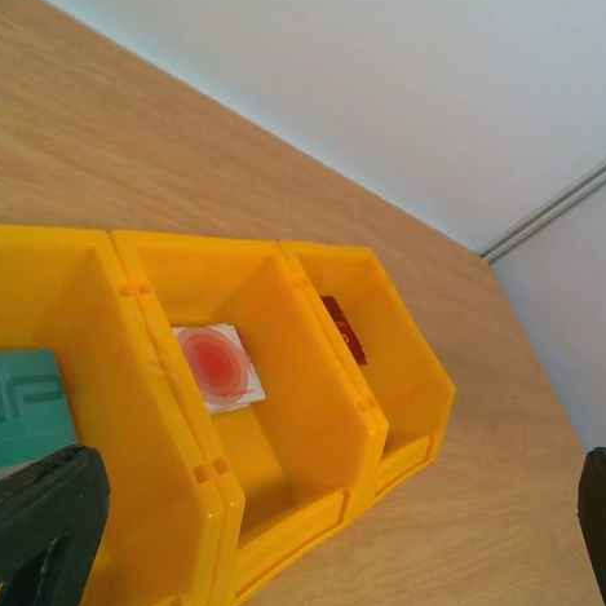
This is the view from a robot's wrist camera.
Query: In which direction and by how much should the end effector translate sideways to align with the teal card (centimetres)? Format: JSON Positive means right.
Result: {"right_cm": -15}
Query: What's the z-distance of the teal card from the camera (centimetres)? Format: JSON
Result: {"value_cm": 22}
